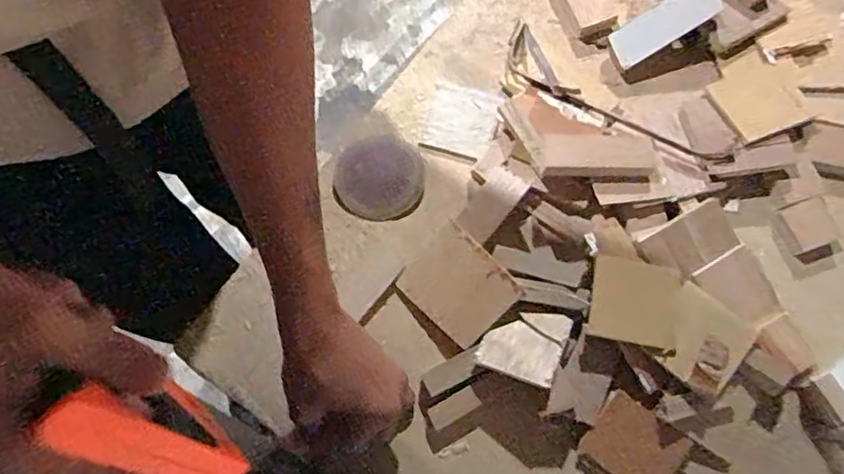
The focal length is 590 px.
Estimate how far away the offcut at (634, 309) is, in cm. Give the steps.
Edges: (591, 293), (676, 310)
Actual size ≈ 7.3 cm
Size in pixels = √((676 - 591)² + (310 - 293)²) = 87 px
Distance = focal length · actual size / size in pixels = 590 · 7.3 / 87 = 49.5 cm
